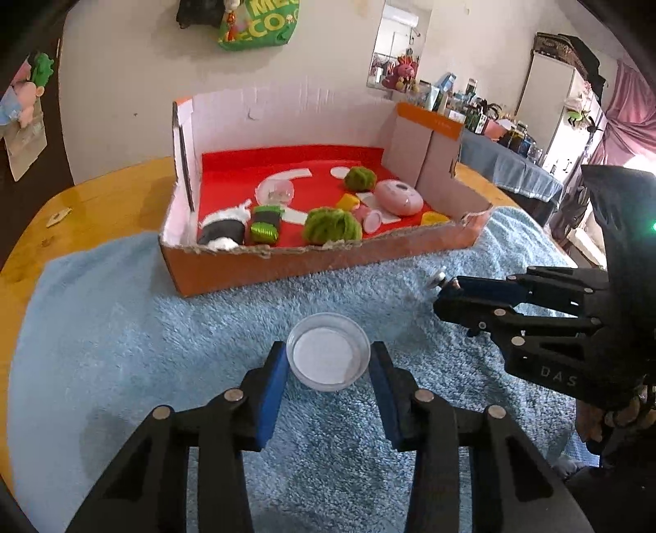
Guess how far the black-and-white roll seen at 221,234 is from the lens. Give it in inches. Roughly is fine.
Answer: 6 in
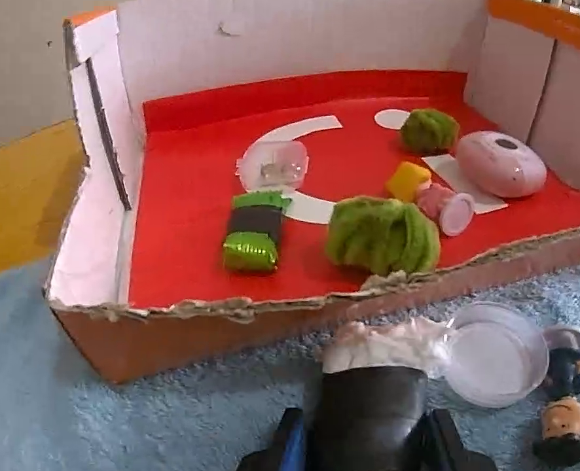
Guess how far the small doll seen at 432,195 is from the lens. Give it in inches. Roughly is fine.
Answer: 7 in
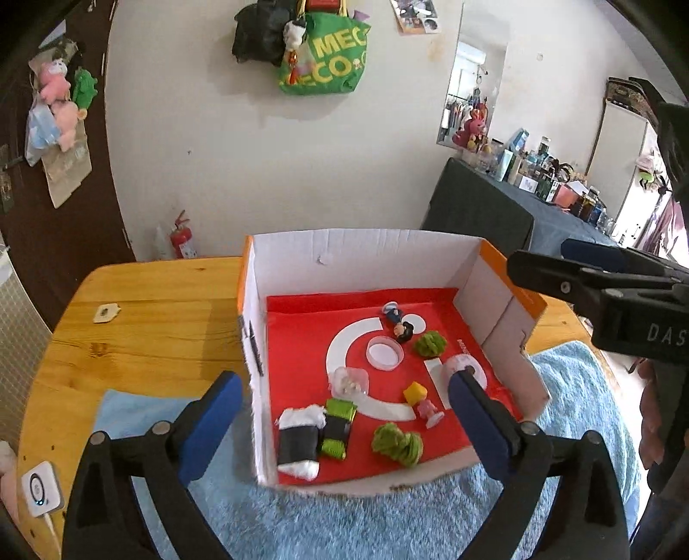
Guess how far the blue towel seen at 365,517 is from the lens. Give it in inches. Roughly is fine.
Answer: 7 in
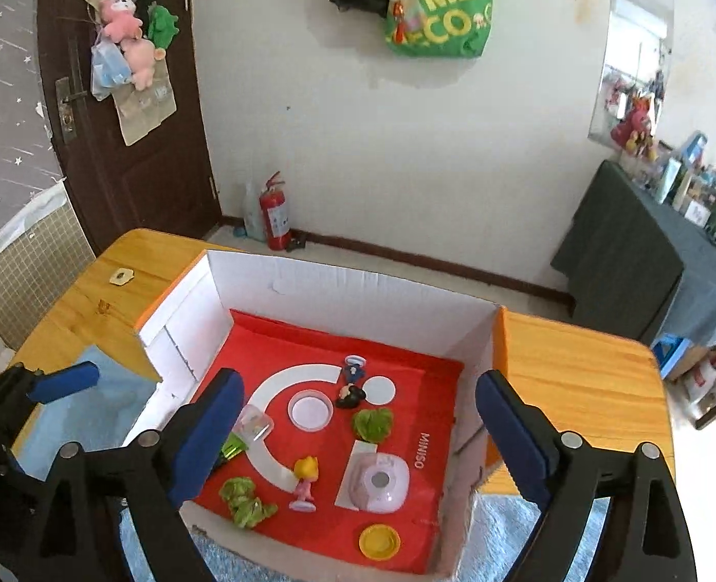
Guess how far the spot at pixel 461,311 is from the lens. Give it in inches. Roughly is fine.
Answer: 10 in
